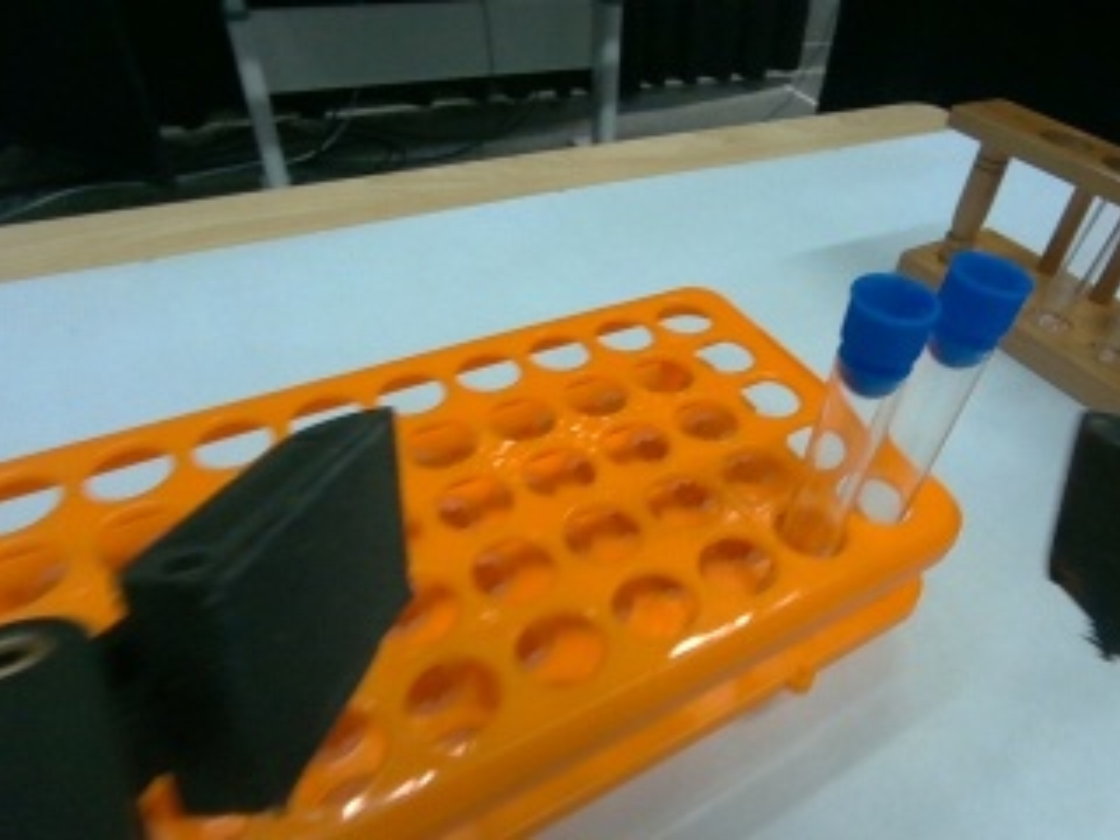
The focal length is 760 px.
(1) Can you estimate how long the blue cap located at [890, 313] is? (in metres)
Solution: 0.023 metres
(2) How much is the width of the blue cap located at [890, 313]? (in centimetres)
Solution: 1.4 centimetres
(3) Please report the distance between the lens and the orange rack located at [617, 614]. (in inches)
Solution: 6.4 inches
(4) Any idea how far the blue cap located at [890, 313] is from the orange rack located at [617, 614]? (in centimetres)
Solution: 8.4 centimetres
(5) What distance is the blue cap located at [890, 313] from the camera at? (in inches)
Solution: 5.4 inches
